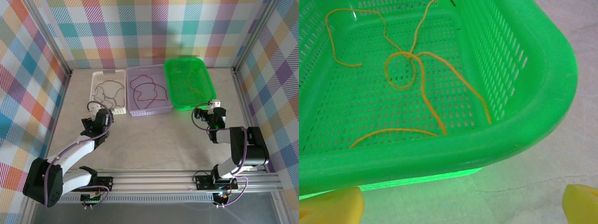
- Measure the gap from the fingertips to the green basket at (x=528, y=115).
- ~4.7 centimetres
